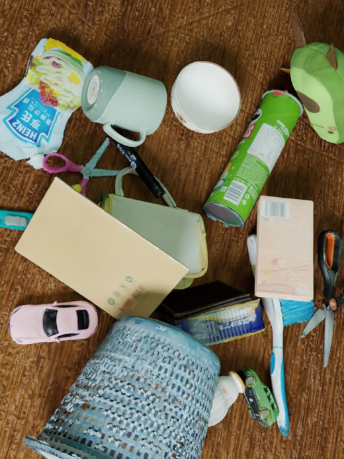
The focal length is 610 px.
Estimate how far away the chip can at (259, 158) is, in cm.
97.2
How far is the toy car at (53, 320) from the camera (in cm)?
83.3
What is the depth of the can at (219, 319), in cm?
89.3
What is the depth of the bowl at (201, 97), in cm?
96.5
